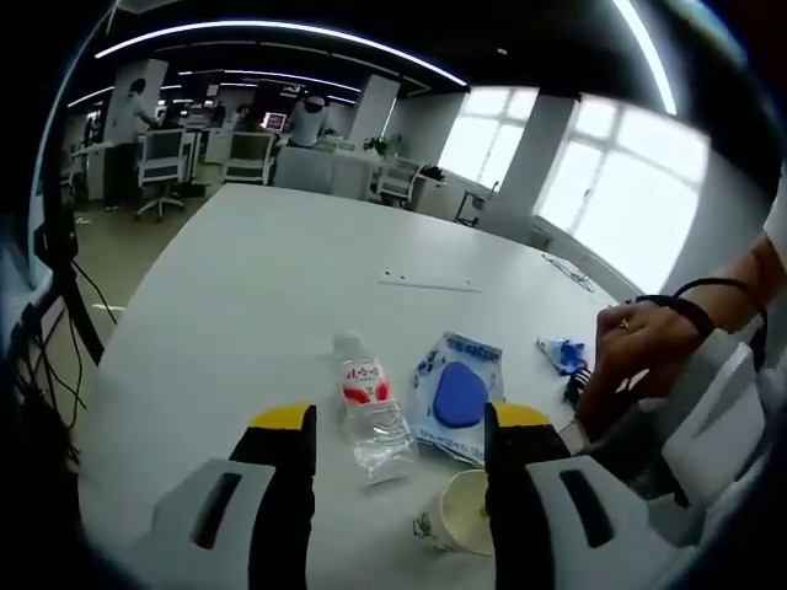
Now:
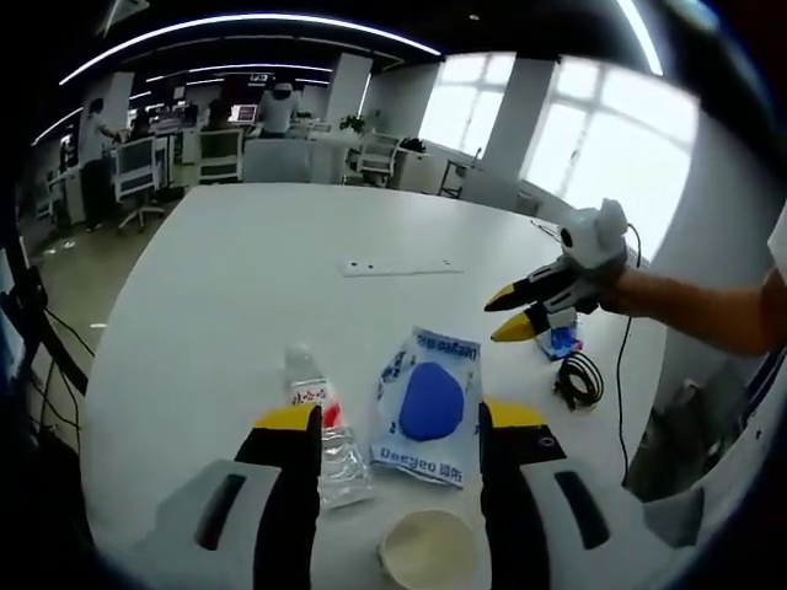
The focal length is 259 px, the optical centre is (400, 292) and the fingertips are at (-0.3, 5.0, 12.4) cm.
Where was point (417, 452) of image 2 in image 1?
[450, 435]
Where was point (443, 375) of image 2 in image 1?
[470, 374]
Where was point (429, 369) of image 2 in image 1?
[458, 368]
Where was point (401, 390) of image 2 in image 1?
[434, 383]
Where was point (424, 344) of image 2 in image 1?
[453, 347]
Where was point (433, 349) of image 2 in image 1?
[461, 352]
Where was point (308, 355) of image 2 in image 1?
[356, 340]
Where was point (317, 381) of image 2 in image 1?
[369, 361]
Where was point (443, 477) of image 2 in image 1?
[474, 458]
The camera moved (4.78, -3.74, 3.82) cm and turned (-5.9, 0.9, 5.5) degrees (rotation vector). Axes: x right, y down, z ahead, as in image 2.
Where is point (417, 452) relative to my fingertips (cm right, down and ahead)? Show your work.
Same point in image 1: (450, 435)
Lens distortion: too large to triangulate
Estimated depth ≈ 23.0 cm
Right of the camera ≈ 1.7 cm
Down from the camera ≈ 16.5 cm
From the fingertips = (right, down, depth) - fingertips = (1.7, 16.5, 23.0) - (-0.3, 5.0, 12.4) = (2.0, 11.5, 10.6) cm
Would the fingertips close on that exact spot? no
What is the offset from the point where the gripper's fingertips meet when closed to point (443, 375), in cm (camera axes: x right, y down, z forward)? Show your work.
Same point in image 1: (470, 374)
Lens distortion: small
Corrected for the turn = (470, 374) rotated by (5.9, -0.9, -5.5) degrees = (470, 339)
Shift in y = 339 - 375 = -36 px
Pixels from centre = 339 - 292 = 47 px
Depth = (focal length × move down - pixels from centre × move ahead) / shift = (259 × (-3.74) - 47 × 3.82) / (-36) = (-968.66 - 179.54) / (-36) = -1148.2 / (-36) = 31.9 cm
Right of the camera ≈ 5.5 cm
Down from the camera ≈ 10.7 cm
From the fingertips = (right, down, depth) - fingertips = (5.5, 10.7, 31.9) - (-0.3, 5.0, 12.4) = (5.8, 5.7, 19.5) cm
Would the fingertips close on that exact spot? no
